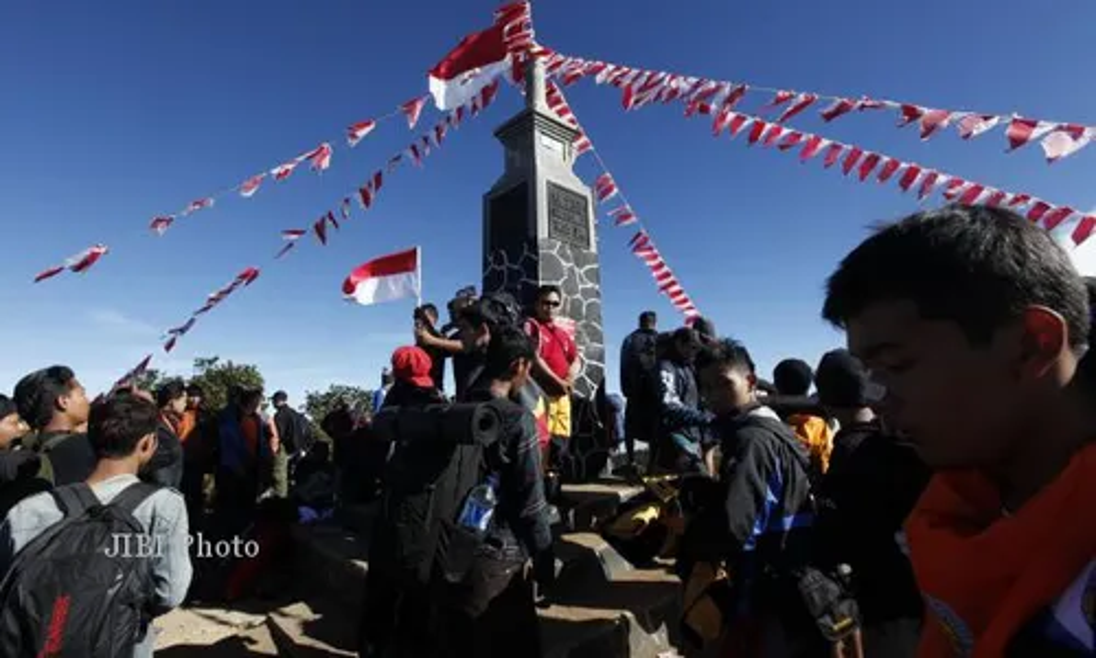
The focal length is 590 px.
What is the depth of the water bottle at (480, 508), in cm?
271.0
